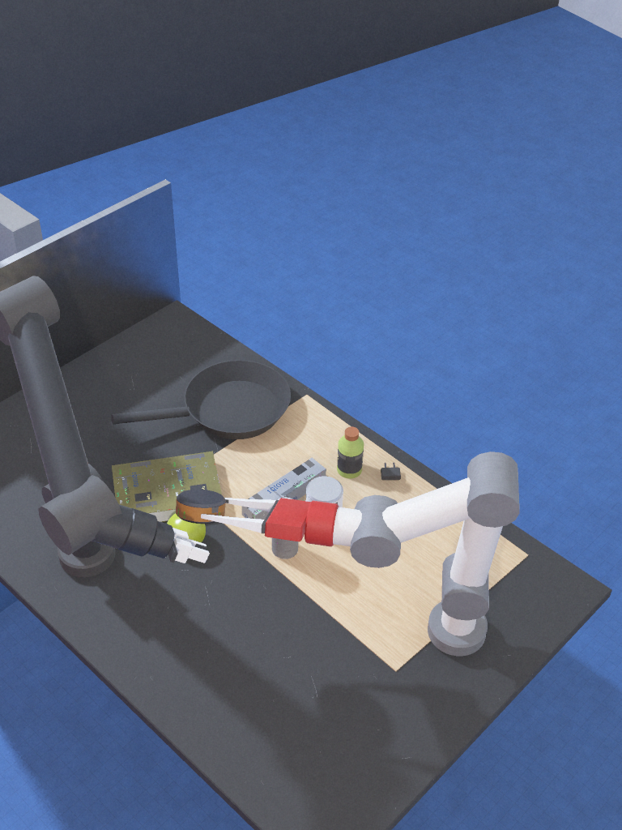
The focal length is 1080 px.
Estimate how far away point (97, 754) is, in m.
2.575
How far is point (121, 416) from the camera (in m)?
2.337
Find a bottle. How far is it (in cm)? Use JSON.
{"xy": [350, 454], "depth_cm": 226.4}
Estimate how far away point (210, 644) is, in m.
2.013
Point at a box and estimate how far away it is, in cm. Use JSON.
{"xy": [287, 487], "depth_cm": 224.2}
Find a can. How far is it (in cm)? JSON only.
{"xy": [199, 505], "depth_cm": 182.4}
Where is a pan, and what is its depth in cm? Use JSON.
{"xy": [227, 400], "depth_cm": 247.7}
